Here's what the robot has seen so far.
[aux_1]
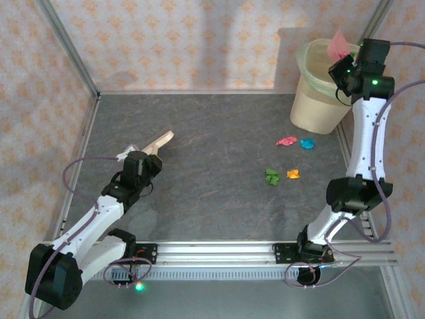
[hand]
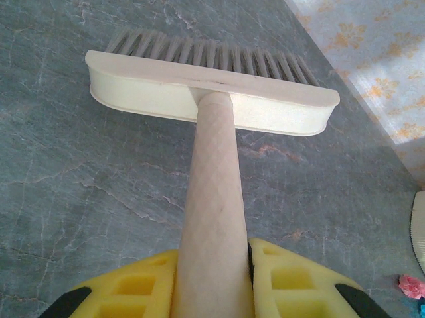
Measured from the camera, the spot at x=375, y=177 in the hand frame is 50 centimeters away.
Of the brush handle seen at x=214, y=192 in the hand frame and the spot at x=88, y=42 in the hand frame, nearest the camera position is the brush handle seen at x=214, y=192 in the hand frame.
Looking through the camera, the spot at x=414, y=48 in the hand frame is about 45 centimeters away.
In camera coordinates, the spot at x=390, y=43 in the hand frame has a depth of 46 centimeters.
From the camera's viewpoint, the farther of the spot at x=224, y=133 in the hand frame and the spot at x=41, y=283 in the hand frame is the spot at x=41, y=283 in the hand frame.
